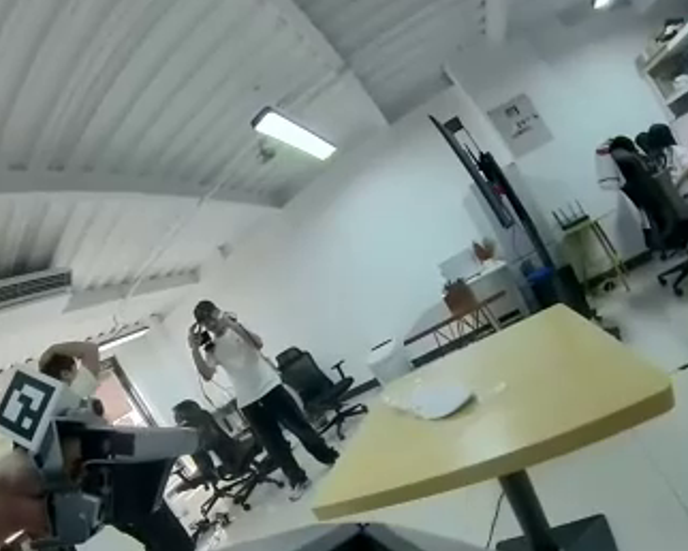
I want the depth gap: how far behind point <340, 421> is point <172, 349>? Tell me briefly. Something like 2.19m.
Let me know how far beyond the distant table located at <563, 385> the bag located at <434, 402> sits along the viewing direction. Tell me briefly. 0.18m, approximately.
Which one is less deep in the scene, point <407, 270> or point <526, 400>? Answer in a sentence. It looks like point <526, 400> is nearer.
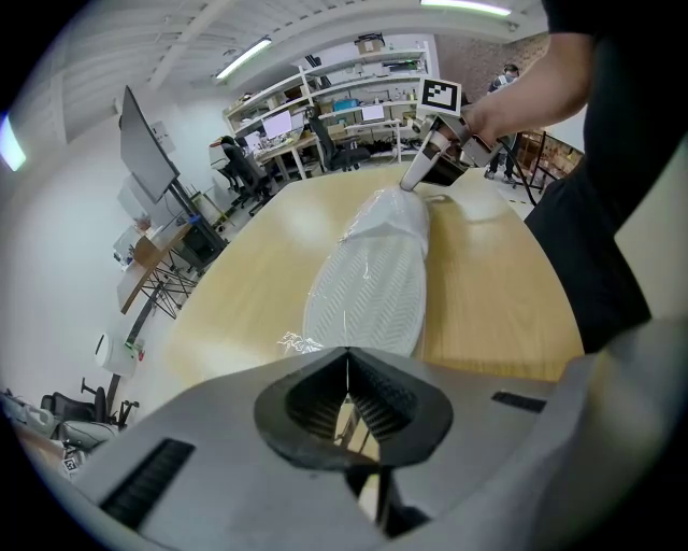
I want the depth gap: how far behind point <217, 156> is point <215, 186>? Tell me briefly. Something like 0.94m.
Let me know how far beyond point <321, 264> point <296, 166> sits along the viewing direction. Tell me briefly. 2.99m, approximately.
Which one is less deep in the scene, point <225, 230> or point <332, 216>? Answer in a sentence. It looks like point <332, 216> is nearer.
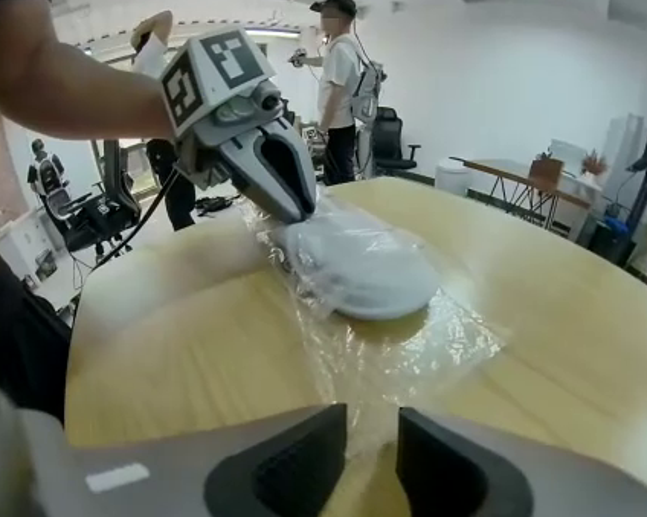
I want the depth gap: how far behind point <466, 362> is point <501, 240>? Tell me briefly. Something like 0.14m.
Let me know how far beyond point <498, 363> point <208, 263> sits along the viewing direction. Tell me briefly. 0.13m, approximately.
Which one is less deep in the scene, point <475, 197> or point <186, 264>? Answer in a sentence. It looks like point <186, 264> is nearer.
